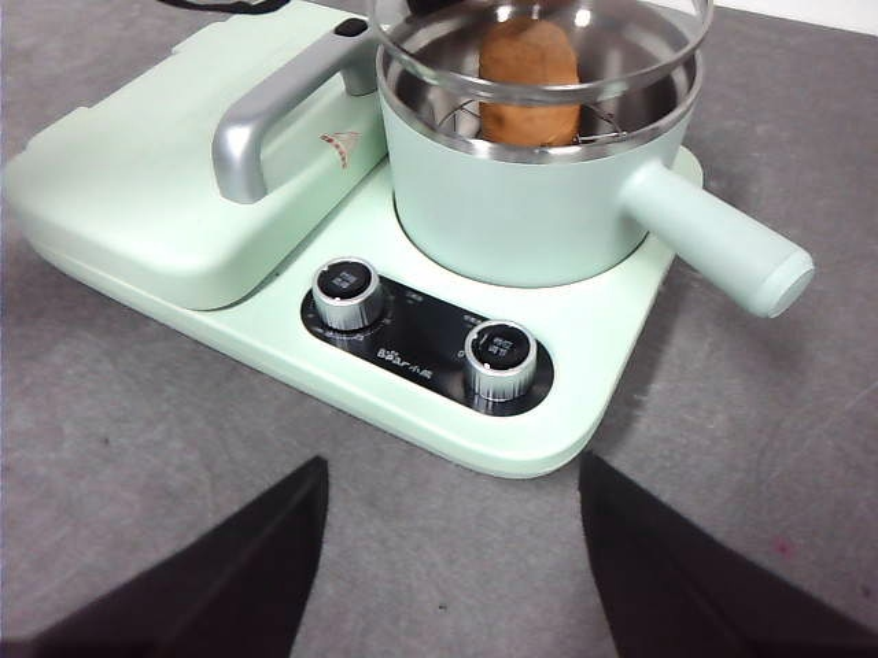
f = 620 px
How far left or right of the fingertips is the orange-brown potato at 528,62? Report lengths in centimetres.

3.9 cm to the right.

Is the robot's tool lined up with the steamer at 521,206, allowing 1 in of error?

Nope.

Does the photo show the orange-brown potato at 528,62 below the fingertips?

Nope.

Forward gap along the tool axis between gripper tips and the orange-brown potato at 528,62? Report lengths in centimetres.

About 23.2 cm.

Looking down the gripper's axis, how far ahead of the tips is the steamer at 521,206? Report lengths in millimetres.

About 180 mm.

